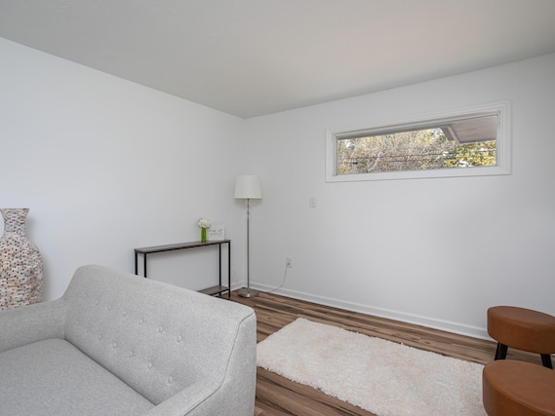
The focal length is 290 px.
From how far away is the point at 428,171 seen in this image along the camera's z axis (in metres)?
2.90

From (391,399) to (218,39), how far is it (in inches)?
107

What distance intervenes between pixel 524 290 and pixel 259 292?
2859mm

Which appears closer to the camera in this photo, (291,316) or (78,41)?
(78,41)

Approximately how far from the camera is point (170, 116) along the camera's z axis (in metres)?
3.30

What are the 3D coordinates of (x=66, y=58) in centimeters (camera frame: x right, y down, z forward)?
(-179, -126, 247)

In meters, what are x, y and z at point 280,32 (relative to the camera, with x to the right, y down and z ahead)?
(0.02, -1.25, 2.08)

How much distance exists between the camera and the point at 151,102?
10.2 feet

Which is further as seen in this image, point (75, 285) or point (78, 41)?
point (78, 41)

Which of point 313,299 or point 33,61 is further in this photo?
point 313,299

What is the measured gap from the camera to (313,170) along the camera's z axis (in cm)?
365

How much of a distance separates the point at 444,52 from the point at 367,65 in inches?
23.5

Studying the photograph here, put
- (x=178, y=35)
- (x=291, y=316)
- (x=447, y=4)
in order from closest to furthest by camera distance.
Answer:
(x=447, y=4), (x=178, y=35), (x=291, y=316)

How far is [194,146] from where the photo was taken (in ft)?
11.8

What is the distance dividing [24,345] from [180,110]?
2644 mm

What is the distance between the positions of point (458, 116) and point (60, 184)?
12.0 ft

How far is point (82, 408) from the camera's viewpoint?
1.07 metres

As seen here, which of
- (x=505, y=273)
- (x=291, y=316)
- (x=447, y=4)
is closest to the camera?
(x=447, y=4)

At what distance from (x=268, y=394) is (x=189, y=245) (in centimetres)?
187

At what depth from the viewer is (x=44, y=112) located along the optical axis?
2364 millimetres

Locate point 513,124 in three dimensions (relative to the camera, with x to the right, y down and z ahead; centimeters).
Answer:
(205, -73, 251)

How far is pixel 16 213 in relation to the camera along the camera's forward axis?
203cm

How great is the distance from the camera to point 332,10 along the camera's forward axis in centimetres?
183
